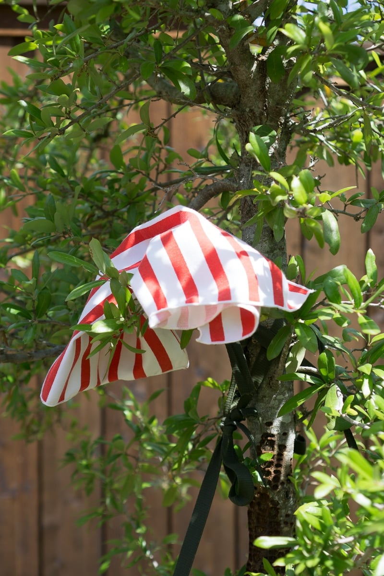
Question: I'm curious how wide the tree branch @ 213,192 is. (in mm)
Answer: 20 millimetres

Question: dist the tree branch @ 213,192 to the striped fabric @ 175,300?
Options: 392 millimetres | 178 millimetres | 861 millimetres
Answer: 392 millimetres

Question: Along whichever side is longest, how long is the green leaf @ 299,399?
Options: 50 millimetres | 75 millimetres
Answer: 75 millimetres

